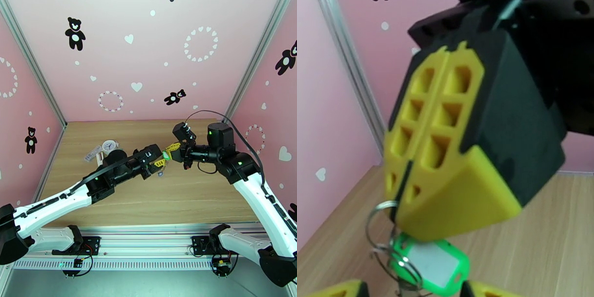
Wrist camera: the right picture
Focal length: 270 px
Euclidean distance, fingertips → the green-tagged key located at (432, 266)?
0.5in
